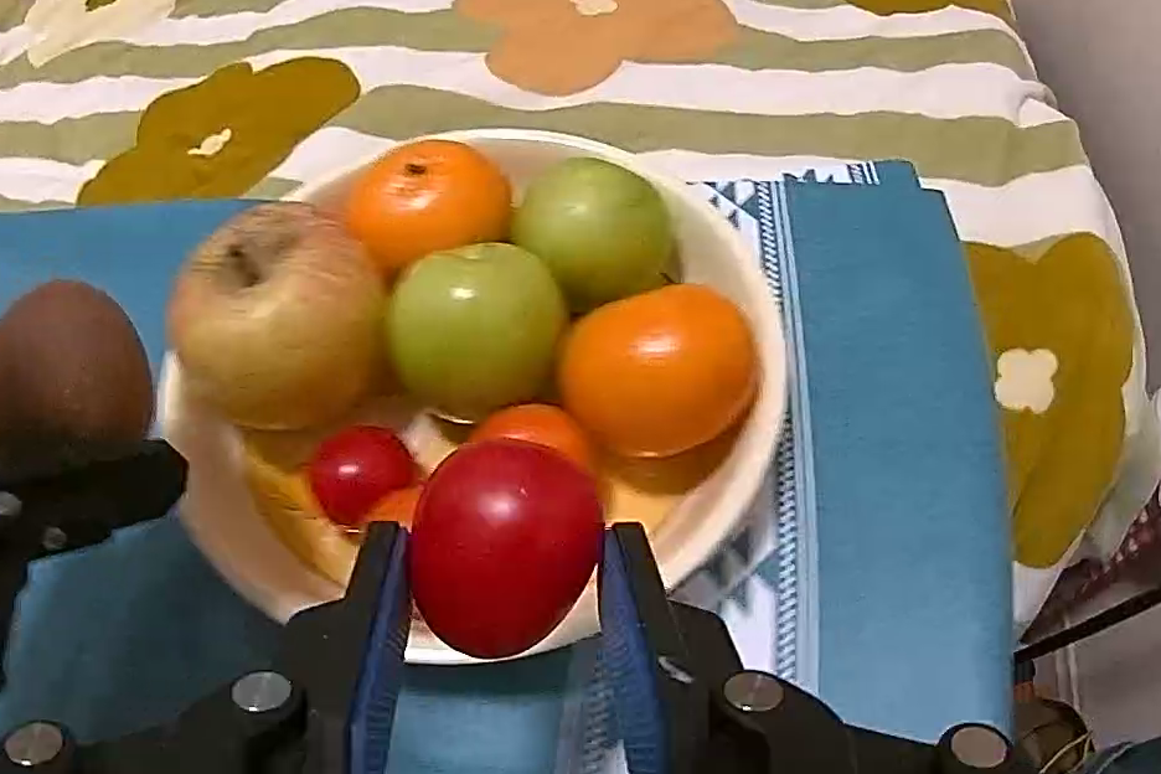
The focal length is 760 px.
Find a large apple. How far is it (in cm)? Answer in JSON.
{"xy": [273, 311], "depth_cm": 20.9}
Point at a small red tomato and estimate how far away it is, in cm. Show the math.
Pixel: (507, 519)
Edges: (450, 646), (548, 449)
Span in pixels = √((548 - 450)² + (646 - 449)²) = 220 px
Real span ≈ 3.6 cm
Distance = focal length × real span / span in pixels = 760 × 3.6 / 220 = 12.4 cm
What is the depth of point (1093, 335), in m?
0.41
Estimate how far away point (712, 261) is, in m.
0.25
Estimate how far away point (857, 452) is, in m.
0.23
